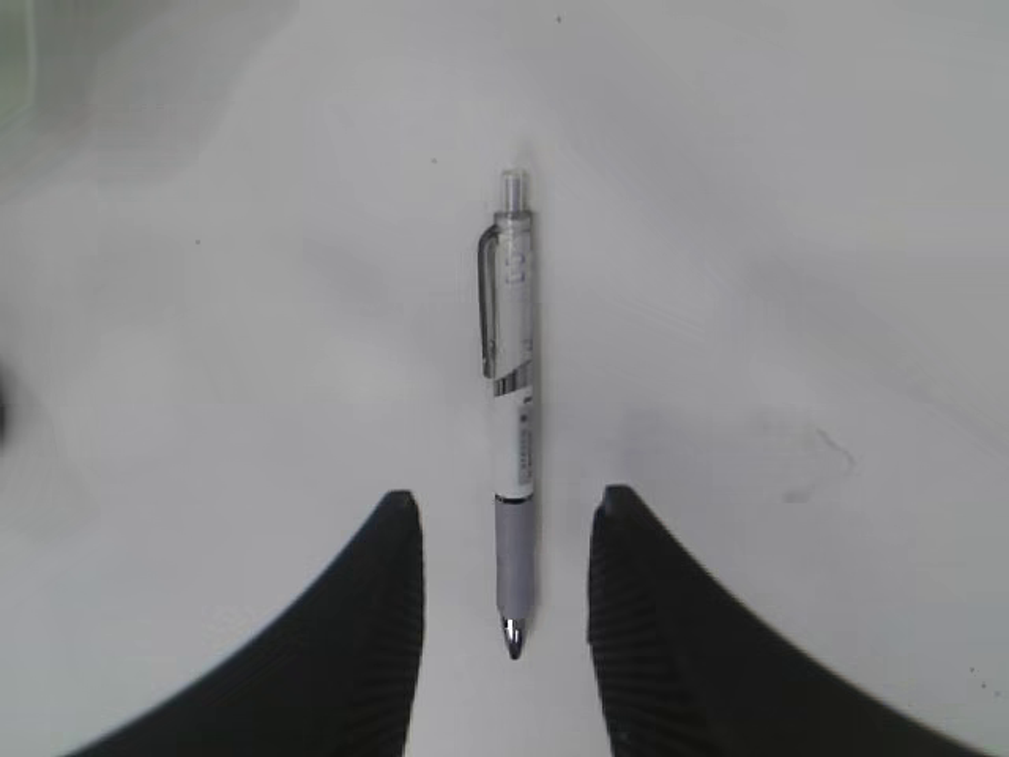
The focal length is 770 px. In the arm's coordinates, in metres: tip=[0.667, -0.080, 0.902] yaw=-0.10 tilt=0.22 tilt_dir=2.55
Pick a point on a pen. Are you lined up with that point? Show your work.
Pen: pixel (506, 243)
Going straight down, the gripper lands at: (565, 319)
Offset right in the picture ≈ -0.015 m
Offset up in the picture ≈ 0.023 m
Picture right, in the arm's axes = (cos(yaw), sin(yaw)) = (cos(-0.10), sin(-0.10)) = (0.995, -0.100)
Picture up, in the arm's axes = (-sin(yaw), cos(yaw)) = (0.100, 0.995)
Move = offset right · picture right + offset up · picture up = -0.015 · (0.995, -0.100) + 0.023 · (0.100, 0.995) = (-0.013, 0.024) m
Target = tip + move = (0.667, -0.080) + (-0.013, 0.024) = (0.654, -0.056) m
Distance to move = √((-0.013)² + 0.024²) = 0.027 m
Lined up (within 0.02 m)? 0.027 ≥ 0.02, so no
